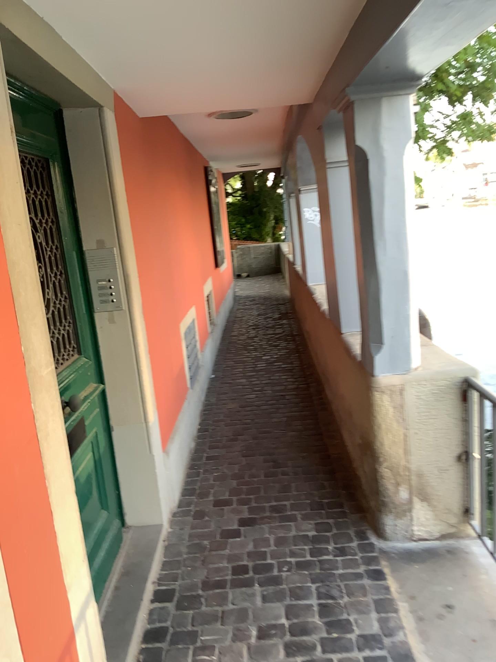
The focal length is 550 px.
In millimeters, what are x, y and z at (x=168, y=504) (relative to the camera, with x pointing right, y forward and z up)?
(-417, 2842, -900)

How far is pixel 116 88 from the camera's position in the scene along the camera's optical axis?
95.3 inches

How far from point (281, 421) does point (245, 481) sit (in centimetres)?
89

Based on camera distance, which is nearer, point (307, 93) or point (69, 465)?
point (69, 465)

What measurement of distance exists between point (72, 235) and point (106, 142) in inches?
16.4

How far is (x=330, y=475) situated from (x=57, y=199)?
79.5 inches

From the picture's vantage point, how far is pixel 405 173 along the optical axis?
2.17 m

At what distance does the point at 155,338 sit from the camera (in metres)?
2.92

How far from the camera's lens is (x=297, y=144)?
497 cm

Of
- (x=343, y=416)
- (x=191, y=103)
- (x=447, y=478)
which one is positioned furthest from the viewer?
(x=343, y=416)

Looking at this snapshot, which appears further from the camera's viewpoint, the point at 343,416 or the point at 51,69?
the point at 343,416

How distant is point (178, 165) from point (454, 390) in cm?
313

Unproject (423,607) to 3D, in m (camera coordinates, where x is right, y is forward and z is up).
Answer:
(0.64, 2.04, -1.02)

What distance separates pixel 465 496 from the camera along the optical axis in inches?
94.3

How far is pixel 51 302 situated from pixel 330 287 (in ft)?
5.69

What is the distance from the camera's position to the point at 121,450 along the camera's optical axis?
256cm

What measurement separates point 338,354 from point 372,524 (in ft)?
3.54

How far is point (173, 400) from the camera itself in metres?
3.46

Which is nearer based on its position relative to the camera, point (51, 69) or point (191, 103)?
point (51, 69)

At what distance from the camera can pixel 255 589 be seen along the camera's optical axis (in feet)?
7.18

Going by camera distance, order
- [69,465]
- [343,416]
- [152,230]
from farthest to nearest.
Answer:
1. [343,416]
2. [152,230]
3. [69,465]

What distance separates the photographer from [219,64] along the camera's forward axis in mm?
2162

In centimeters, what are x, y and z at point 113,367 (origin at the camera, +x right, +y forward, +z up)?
(-61, 249, -17)
